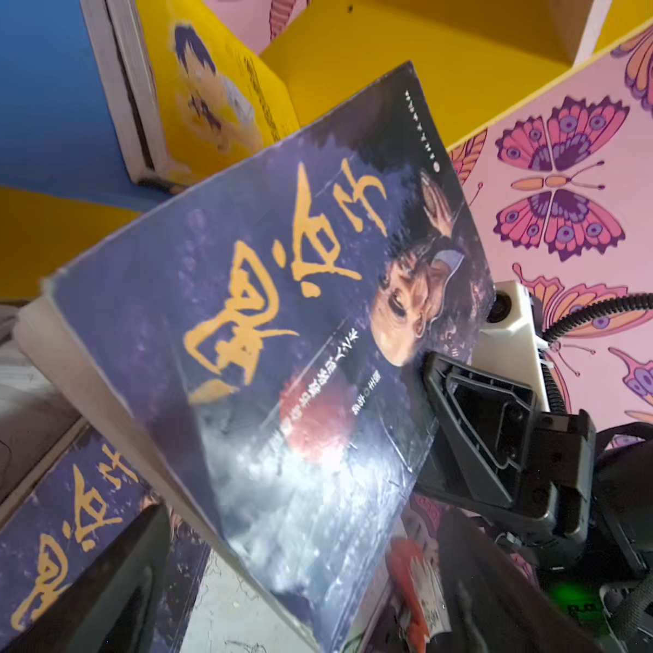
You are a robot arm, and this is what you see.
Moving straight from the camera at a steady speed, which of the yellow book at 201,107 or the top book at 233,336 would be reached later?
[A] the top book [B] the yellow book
[B] the yellow book
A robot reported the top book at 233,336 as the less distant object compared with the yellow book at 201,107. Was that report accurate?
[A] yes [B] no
[A] yes
